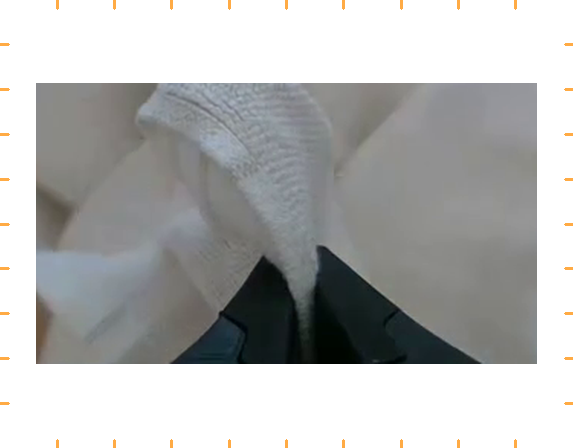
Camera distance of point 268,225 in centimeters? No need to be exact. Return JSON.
{"value_cm": 9}
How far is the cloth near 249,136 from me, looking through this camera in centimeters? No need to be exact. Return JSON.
{"value_cm": 10}
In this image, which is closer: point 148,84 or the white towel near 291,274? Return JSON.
{"value": "white towel near 291,274"}
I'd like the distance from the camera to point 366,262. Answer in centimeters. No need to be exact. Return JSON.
{"value_cm": 22}
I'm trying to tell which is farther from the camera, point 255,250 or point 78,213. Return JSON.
{"value": "point 78,213"}
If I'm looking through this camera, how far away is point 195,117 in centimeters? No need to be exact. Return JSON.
{"value_cm": 9}
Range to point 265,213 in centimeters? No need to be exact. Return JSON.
{"value_cm": 9}
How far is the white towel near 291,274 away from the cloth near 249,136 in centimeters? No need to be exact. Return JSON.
{"value_cm": 3}
